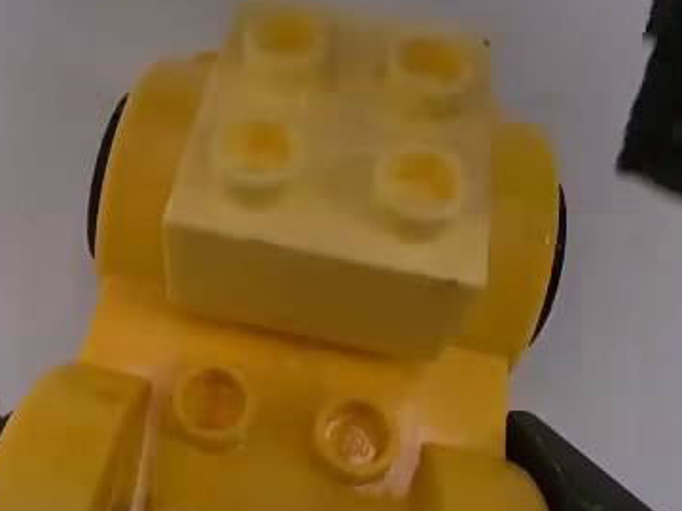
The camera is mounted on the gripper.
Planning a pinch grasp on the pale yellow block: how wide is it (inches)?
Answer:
1.2 inches.
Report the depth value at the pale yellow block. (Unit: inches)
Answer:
2.9 inches.
